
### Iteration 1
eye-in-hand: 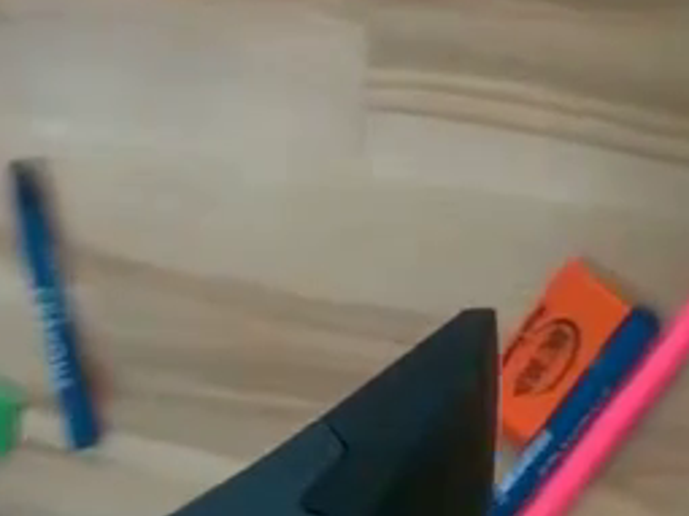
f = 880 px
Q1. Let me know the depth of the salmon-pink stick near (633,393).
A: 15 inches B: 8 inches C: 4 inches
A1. B

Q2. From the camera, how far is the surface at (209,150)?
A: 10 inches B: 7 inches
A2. A

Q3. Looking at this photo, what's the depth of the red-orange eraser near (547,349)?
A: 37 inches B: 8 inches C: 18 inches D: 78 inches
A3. B

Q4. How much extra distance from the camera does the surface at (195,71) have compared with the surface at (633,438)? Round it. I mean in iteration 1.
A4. 2 inches


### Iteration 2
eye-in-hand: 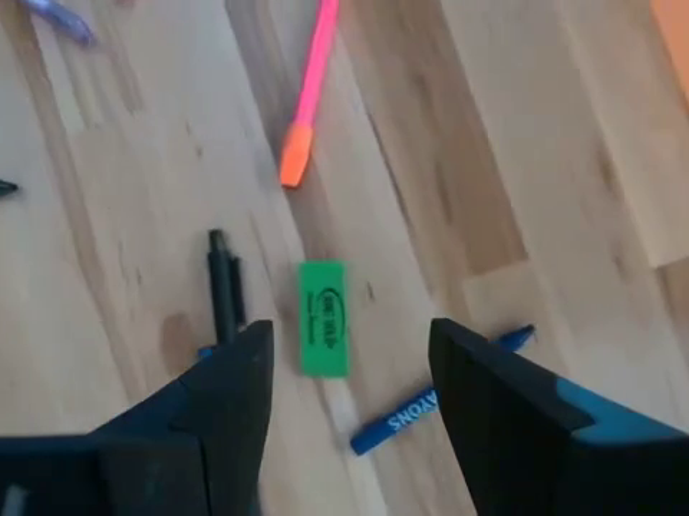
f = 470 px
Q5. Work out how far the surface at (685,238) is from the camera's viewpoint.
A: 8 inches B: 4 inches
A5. A

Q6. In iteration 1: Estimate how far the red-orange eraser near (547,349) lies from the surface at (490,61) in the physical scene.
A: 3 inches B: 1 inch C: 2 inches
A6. A

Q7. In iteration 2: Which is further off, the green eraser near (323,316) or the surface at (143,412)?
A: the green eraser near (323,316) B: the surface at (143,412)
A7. A


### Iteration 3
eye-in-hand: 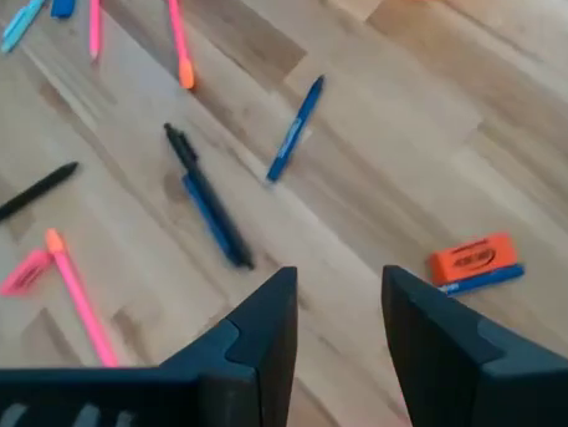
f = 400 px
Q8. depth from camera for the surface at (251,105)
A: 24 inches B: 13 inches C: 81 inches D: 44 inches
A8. B

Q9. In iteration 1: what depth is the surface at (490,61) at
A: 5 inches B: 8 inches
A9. B


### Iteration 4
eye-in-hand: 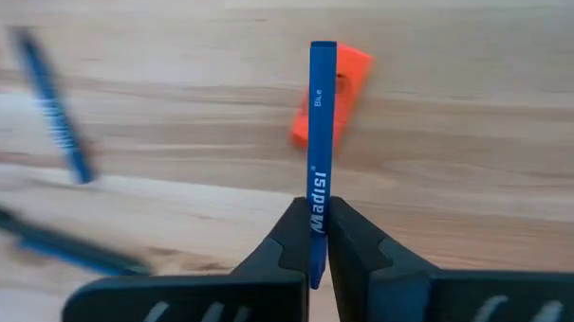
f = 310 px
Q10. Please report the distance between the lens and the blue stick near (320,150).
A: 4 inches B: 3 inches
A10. A

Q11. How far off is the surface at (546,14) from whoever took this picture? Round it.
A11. 4 inches

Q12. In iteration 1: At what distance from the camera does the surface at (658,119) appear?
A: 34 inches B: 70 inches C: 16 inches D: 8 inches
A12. D

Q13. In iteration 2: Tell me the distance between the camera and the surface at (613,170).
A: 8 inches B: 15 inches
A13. A

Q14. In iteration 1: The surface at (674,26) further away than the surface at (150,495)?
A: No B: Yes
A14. A

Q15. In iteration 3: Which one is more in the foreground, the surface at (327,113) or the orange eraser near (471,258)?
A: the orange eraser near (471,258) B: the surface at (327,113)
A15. A

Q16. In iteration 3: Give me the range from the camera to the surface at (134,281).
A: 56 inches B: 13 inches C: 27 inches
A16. B

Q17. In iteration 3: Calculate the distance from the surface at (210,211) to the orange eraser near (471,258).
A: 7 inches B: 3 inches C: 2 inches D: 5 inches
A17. A

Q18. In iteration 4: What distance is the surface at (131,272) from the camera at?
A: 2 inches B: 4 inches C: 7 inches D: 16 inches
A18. C

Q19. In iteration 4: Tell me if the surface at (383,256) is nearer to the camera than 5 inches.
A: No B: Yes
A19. B

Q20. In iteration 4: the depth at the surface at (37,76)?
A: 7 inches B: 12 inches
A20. A

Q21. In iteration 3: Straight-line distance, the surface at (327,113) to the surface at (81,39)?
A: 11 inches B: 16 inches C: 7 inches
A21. A

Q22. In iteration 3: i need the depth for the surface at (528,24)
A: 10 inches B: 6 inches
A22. A

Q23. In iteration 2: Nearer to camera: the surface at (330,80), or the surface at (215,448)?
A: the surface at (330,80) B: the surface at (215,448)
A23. B

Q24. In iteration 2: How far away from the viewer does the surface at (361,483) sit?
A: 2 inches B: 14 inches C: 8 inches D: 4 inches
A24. C

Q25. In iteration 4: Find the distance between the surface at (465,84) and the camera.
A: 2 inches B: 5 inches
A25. B

